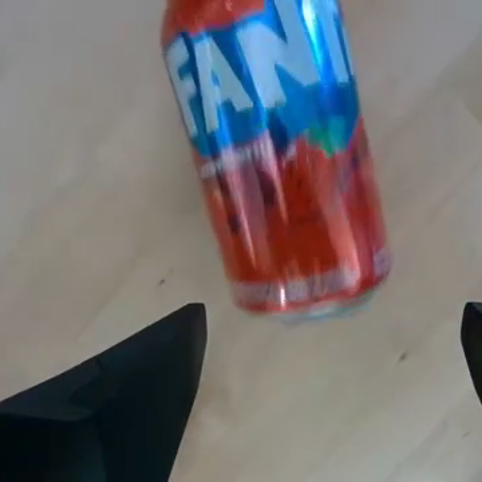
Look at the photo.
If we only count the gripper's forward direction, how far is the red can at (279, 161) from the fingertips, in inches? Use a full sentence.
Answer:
The approach depth from the fingertips to the red can at (279, 161) is about 1.5 inches.
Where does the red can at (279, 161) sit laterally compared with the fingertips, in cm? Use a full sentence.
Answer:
The lateral move that lines the hand up with the red can at (279, 161) is 1.3 centimetres to the left.
